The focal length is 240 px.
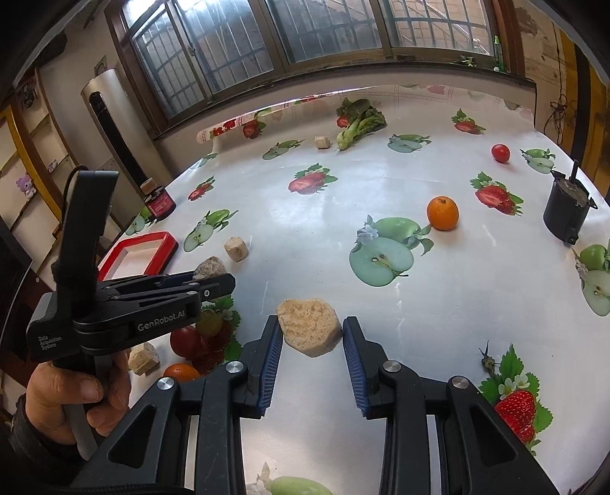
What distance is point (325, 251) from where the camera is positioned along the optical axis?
237 mm

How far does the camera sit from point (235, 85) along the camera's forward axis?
3.958 feet

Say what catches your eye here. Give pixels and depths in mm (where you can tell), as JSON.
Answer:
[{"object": "pale beige chunk", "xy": [309, 328], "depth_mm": 106}, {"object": "small tomato", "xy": [500, 153]}]

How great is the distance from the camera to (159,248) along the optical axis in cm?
28.9

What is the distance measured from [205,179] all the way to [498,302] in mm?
581

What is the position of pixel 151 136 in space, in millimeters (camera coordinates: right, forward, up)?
(-1439, 1528, 1138)

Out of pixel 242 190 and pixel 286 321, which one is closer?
pixel 286 321

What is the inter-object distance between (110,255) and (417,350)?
53.6 centimetres

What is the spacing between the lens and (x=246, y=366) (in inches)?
2.96

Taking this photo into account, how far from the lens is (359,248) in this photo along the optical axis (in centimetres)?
22.7

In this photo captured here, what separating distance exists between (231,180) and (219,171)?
4.05 inches

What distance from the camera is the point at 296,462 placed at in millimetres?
118

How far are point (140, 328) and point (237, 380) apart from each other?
0.236ft

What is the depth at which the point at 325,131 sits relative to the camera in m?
0.470

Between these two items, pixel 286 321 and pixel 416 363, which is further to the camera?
pixel 416 363

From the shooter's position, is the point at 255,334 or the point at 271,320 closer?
the point at 271,320

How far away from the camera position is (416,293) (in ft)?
0.589

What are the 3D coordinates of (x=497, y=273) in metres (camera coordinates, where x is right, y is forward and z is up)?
(0.169, 0.164, -0.010)
